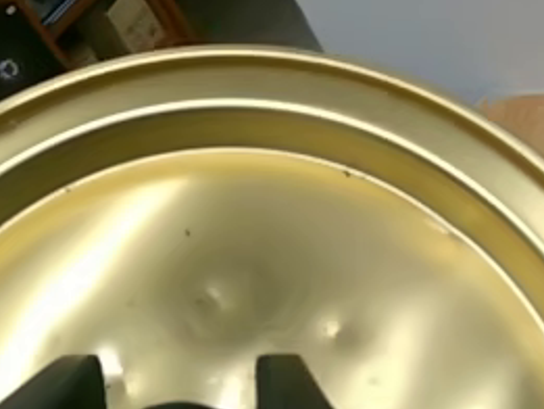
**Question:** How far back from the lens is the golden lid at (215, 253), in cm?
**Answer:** Approximately 16.2 centimetres.

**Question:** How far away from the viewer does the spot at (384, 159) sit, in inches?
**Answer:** The camera is 6.3 inches from the spot at (384, 159).

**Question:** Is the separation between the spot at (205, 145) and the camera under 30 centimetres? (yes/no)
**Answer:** yes

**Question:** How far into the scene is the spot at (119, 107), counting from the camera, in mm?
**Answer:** I'd say 166 millimetres.

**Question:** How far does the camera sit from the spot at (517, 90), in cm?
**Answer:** It's roughly 61.9 centimetres from the lens.

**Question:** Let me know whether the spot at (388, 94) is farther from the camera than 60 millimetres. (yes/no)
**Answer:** yes

